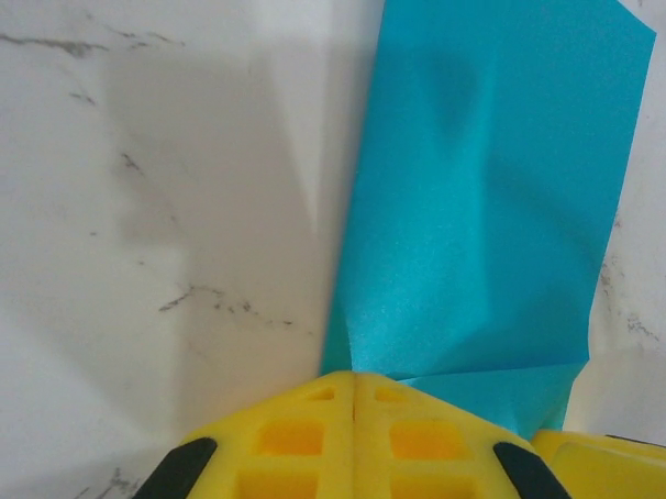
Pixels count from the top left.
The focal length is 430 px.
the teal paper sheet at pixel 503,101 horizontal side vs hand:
right
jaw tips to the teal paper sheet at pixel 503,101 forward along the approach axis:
4 cm
